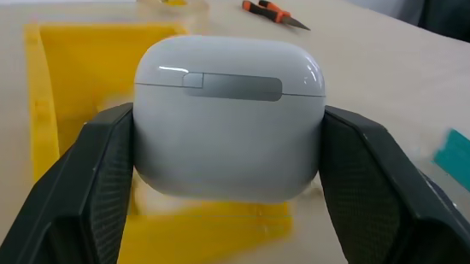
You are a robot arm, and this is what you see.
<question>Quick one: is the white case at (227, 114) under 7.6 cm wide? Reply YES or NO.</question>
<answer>YES.</answer>
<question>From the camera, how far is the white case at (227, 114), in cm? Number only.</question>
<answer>8.6</answer>
